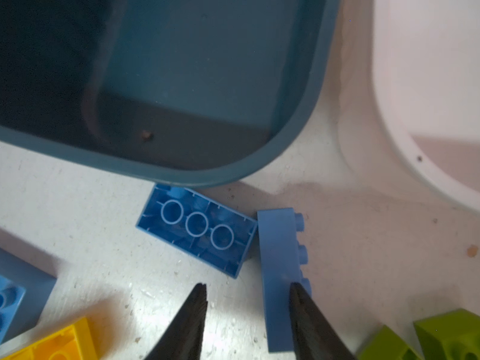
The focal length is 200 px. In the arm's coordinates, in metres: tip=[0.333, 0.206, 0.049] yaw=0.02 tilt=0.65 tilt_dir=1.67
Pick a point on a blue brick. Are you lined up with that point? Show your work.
Blue brick: pixel (9, 286)
Where the gripper would land if lowered vertically: (246, 273)
Gap right in the picture ≈ -0.138 m
Gap up in the picture ≈ -0.003 m
Picture right, in the arm's axes = (cos(yaw), sin(yaw)) = (cos(0.02), sin(0.02)) = (1.000, 0.020)
Picture up, in the arm's axes = (-sin(yaw), cos(yaw)) = (-0.020, 1.000)
Move = gap right × picture right + gap up × picture up = -0.138 × (1.000, 0.020) + (-0.003) × (-0.020, 1.000) = (-0.138, -0.006) m
New position = tip + move = (0.333, 0.206) + (-0.138, -0.006) = (0.195, 0.200) m
Length of the move = √((-0.138)² + (-0.006)²) = 0.138 m
Lined up (within 0.02 m)? 0.138 ≥ 0.02, so no
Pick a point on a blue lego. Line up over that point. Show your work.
Blue lego: pixel (211, 231)
Where the gripper would land if lowered vertically: (246, 273)
Gap right in the picture ≈ -0.018 m
Gap up in the picture ≈ 0.025 m
Picture right, in the arm's axes = (cos(yaw), sin(yaw)) = (cos(0.02), sin(0.02)) = (1.000, 0.020)
Picture up, in the arm's axes = (-sin(yaw), cos(yaw)) = (-0.020, 1.000)
Move = gap right × picture right + gap up × picture up = -0.018 × (1.000, 0.020) + 0.025 × (-0.020, 1.000) = (-0.018, 0.025) m
New position = tip + move = (0.333, 0.206) + (-0.018, 0.025) = (0.315, 0.231) m
Length of the move = √((-0.018)² + 0.025²) = 0.031 m
Lined up to begin with (within 0.02 m)? 0.031 ≥ 0.02, so no
